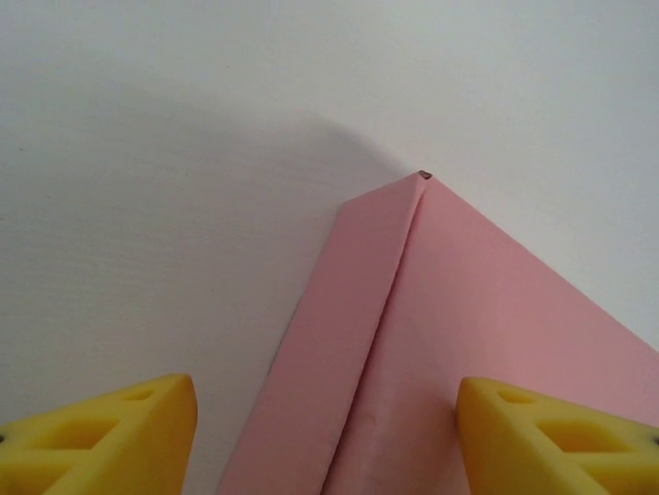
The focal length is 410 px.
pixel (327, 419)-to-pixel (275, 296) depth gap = 4.0 cm
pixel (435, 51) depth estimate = 17.3 cm
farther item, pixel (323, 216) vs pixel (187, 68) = pixel (323, 216)
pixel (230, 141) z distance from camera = 12.5 cm
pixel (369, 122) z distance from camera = 15.2 cm
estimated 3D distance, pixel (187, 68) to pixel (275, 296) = 7.4 cm
